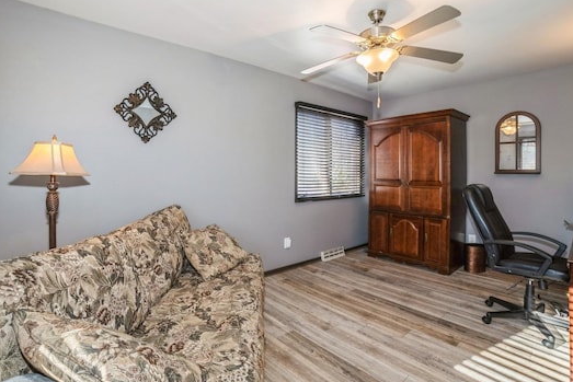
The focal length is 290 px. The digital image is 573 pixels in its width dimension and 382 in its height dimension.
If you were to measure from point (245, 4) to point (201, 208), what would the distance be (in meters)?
1.89

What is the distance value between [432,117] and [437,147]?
38 centimetres

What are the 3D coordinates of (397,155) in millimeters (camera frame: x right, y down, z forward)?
(1530, -495, 4013)

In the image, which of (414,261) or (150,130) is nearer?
(150,130)

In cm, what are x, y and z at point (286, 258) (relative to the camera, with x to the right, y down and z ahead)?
(-1, 88, 376)

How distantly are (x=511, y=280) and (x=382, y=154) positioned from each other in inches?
82.4

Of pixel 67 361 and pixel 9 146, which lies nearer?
pixel 67 361

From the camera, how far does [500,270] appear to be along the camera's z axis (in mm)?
2513

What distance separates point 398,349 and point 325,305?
79 centimetres

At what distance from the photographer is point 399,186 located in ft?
13.2

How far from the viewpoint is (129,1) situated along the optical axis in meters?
1.98

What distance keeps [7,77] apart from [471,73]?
4.61m

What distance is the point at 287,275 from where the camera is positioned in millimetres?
3587

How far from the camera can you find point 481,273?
12.1ft

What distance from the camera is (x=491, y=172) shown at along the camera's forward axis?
392 centimetres

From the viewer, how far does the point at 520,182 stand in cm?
373

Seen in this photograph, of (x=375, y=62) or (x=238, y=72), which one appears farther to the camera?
(x=238, y=72)

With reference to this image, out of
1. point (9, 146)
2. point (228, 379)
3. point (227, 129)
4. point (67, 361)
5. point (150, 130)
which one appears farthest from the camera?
point (227, 129)

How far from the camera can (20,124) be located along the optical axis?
1.96 meters

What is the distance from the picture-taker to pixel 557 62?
10.6 ft

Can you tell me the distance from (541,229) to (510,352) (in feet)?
7.43

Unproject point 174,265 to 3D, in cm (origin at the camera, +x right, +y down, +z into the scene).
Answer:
(-83, 55, 212)

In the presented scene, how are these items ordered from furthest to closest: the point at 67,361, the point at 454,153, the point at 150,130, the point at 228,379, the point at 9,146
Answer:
the point at 454,153 → the point at 150,130 → the point at 9,146 → the point at 228,379 → the point at 67,361
